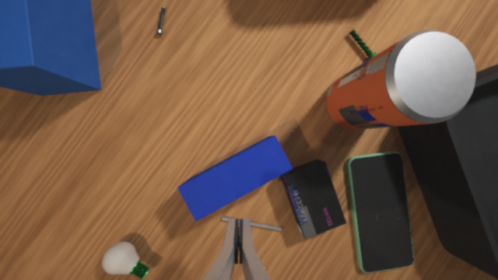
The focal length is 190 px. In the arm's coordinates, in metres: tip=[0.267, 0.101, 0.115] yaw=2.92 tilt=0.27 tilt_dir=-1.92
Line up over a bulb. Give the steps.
Bulb: at (124, 260)
Spot straight below the gripper: (239, 197)
Gap right in the picture: about -0.129 m
Gap up in the picture: about -0.060 m
Picture right, in the arm's axes = (cos(yaw), sin(yaw)) = (cos(2.92), sin(2.92)) = (-0.976, 0.220)
Picture up, in the arm's axes = (-sin(yaw), cos(yaw)) = (-0.220, -0.976)
Move = gap right * picture right + gap up * picture up = -0.129 * (-0.976, 0.220) + (-0.060) * (-0.220, -0.976) = (0.139, 0.030) m
Goal = tip + move = (0.267, 0.101) + (0.139, 0.030) = (0.406, 0.131) m
Distance to move = sqrt(0.139^2 + 0.030^2) = 0.142 m
Lined up before the move (within 0.02 m)? 0.142 >= 0.02, so no
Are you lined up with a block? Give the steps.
Block: at (234, 177)
Spot straight below the gripper: (239, 197)
Gap right in the picture: about -0.004 m
Gap up in the picture: about 0.035 m
Picture right, in the arm's axes = (cos(yaw), sin(yaw)) = (cos(2.92), sin(2.92)) = (-0.976, 0.220)
Picture up, in the arm's axes = (-sin(yaw), cos(yaw)) = (-0.220, -0.976)
Move = gap right * picture right + gap up * picture up = -0.004 * (-0.976, 0.220) + 0.035 * (-0.220, -0.976) = (-0.004, -0.035) m
Goal = tip + move = (0.267, 0.101) + (-0.004, -0.035) = (0.263, 0.066) m
Distance to move = sqrt((-0.004)^2 + (-0.035)^2) = 0.035 m
Lined up (within 0.02 m)? 0.035 >= 0.02, so no
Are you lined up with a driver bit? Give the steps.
Driver bit: at (258, 225)
Spot straight below the gripper: (239, 197)
Gap right in the picture: about 0.025 m
Gap up in the picture: about -0.035 m
Picture right, in the arm's axes = (cos(yaw), sin(yaw)) = (cos(2.92), sin(2.92)) = (-0.976, 0.220)
Picture up, in the arm's axes = (-sin(yaw), cos(yaw)) = (-0.220, -0.976)
Move = gap right * picture right + gap up * picture up = 0.025 * (-0.976, 0.220) + (-0.035) * (-0.220, -0.976) = (-0.017, 0.040) m
Goal = tip + move = (0.267, 0.101) + (-0.017, 0.040) = (0.250, 0.141) m
Distance to move = sqrt((-0.017)^2 + 0.040^2) = 0.043 m
Lined up (within 0.02 m)? 0.043 >= 0.02, so no
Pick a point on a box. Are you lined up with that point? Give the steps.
Box: at (313, 198)
Spot straight below the gripper: (239, 197)
Gap right in the picture: about 0.088 m
Gap up in the picture: about 0.004 m
Picture right, in the arm's axes = (cos(yaw), sin(yaw)) = (cos(2.92), sin(2.92)) = (-0.976, 0.220)
Picture up, in the arm's axes = (-sin(yaw), cos(yaw)) = (-0.220, -0.976)
Move = gap right * picture right + gap up * picture up = 0.088 * (-0.976, 0.220) + 0.004 * (-0.220, -0.976) = (-0.087, 0.015) m
Goal = tip + move = (0.267, 0.101) + (-0.087, 0.015) = (0.180, 0.116) m
Distance to move = sqrt((-0.087)^2 + 0.015^2) = 0.088 m
Lined up (within 0.02 m)? 0.088 >= 0.02, so no
